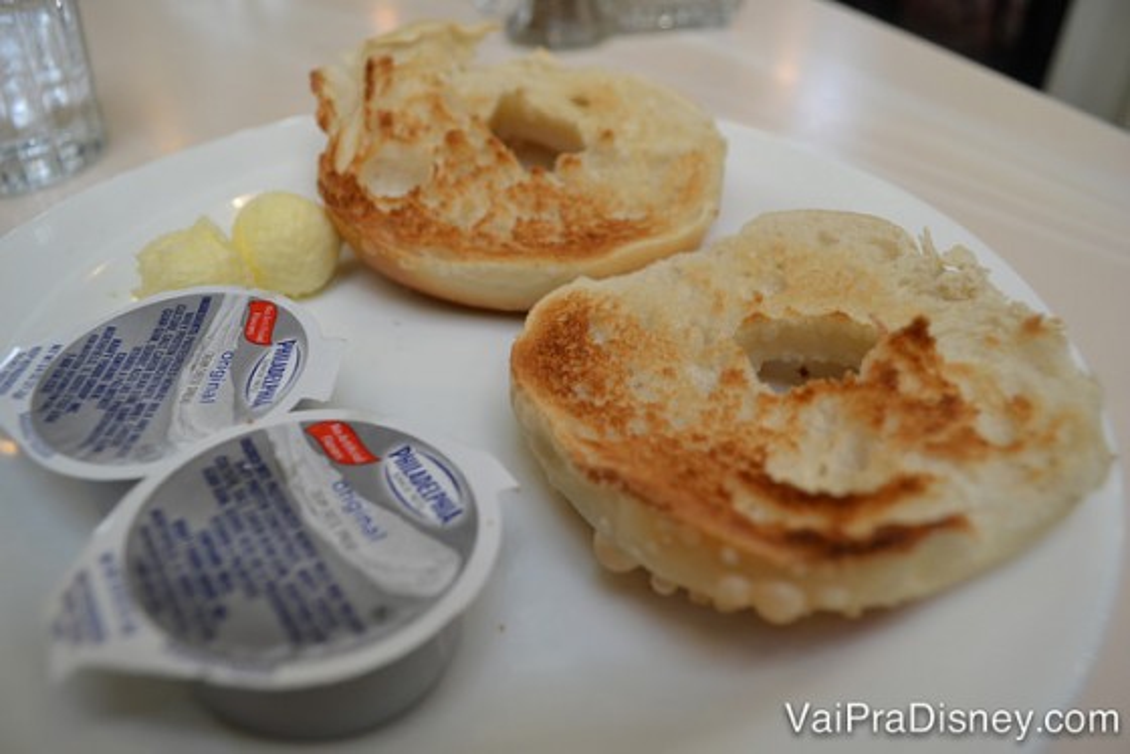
closer one? the butter pat at (251, 250) / the bagel at (806, 418)
Of the butter pat at (251, 250) and the bagel at (806, 418), the camera is closer to the bagel.
Which lies at the greater depth: the spot at pixel (662, 345) or the cream cheese cup at (291, 571)?
In this photo, of the spot at pixel (662, 345) and the cream cheese cup at (291, 571), the more distant one is the spot at pixel (662, 345).
What is the depth value of the spot at pixel (178, 591)? Give it in millimeters. Roughly is fine.
The estimated depth of the spot at pixel (178, 591) from the camera is 205mm.
How far off is the spot at pixel (118, 535) from whoever took this picture? Give it in millimeters. Roughly is fine.
From the lens, the spot at pixel (118, 535) is about 211mm away.
Given 90mm, is the spot at pixel (745, 595) nearer the camera than that?
no
Give the 3D distance separating the butter pat at (251, 250) and the bagel at (806, 418). Give it in millimeters. Roughly is fine.
Measured point to point, the butter pat at (251, 250) and the bagel at (806, 418) are 120mm apart.
